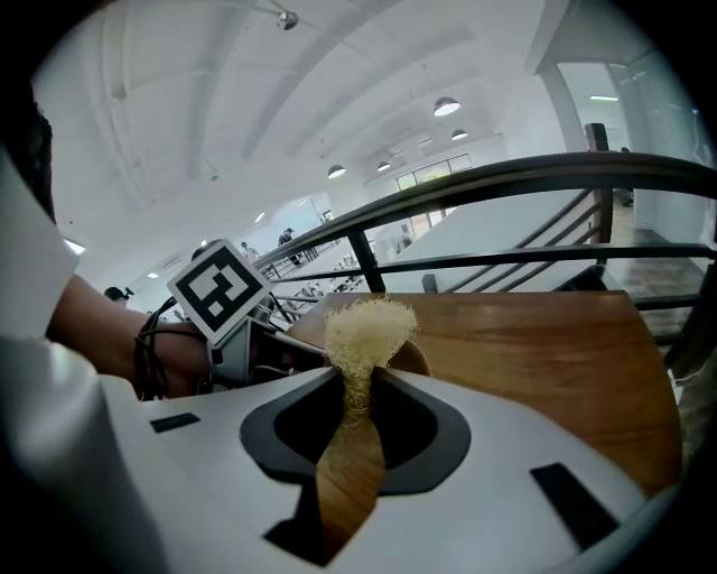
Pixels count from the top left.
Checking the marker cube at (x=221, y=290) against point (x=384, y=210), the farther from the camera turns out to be point (x=384, y=210).
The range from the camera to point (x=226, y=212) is 3664 mm.
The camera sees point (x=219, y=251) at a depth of 119 mm.
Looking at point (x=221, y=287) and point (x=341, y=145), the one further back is point (x=341, y=145).
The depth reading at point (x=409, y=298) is 488 mm.
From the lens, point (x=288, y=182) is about 4322 mm away.
